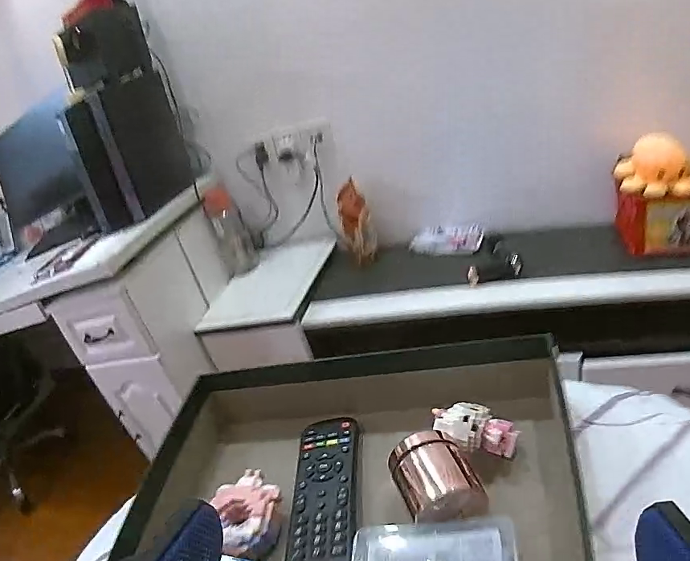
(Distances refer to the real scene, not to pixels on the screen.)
What's the spatial distance between the point at (x=217, y=215) and the point at (x=478, y=489)? Roughly is fine. Spell it out.
=> One hundred twenty-five centimetres.
How far from the point at (x=642, y=46) is the point at (x=493, y=391)? Roughly is fine. Spell it out.
=> One hundred thirteen centimetres.
How far away does the point at (x=475, y=30) sit from the point where this was shot? Roughly is fine. Spell it out.
=> One hundred ten centimetres.
I want to know how far the point at (x=385, y=93) is from the camera. Roughly is fine. Spell it out.
=> One hundred twenty-four centimetres.
Out of the point at (x=217, y=215) and the point at (x=340, y=472), which is closer in?
=> The point at (x=340, y=472).
Give an estimate of the distance between the point at (x=385, y=93) and the point at (x=475, y=30). Roughly is fine. Spell it out.
=> Twenty-eight centimetres.
